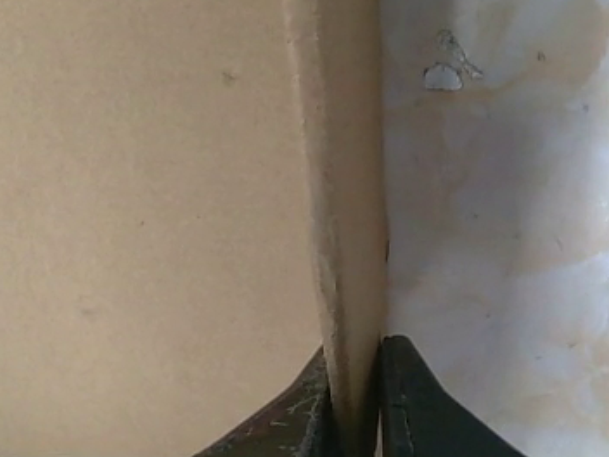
the spot at (338, 253) camera distance = 4 inches.
direct distance the spot at (419, 82)–the spot at (338, 253) = 2 inches.
the spot at (564, 277) depth from viewpoint = 6 inches.
depth to the spot at (272, 199) = 6 inches.
the spot at (597, 123) camera range = 5 inches.
lens-to-spot at (495, 191) distance = 6 inches.
depth to the spot at (232, 452) = 3 inches.
